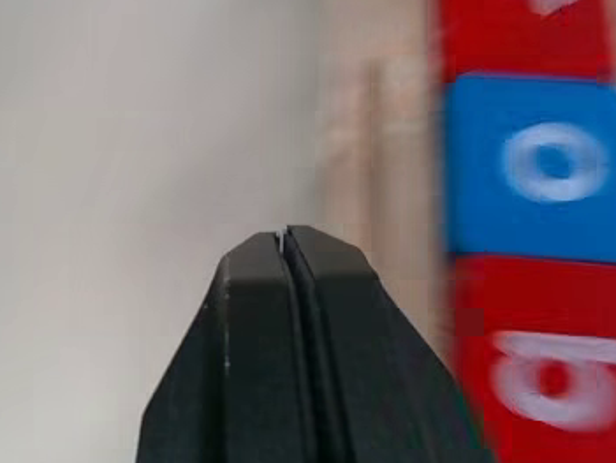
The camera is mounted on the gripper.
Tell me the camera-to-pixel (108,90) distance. about 14.4 centimeters
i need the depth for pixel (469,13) about 13.2 centimeters
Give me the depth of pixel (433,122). about 13.3 centimeters
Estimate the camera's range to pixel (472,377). about 10.7 centimeters
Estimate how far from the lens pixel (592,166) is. about 11.9 centimeters
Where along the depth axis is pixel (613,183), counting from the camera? about 11.8 centimeters
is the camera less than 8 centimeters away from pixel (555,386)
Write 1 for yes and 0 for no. 0
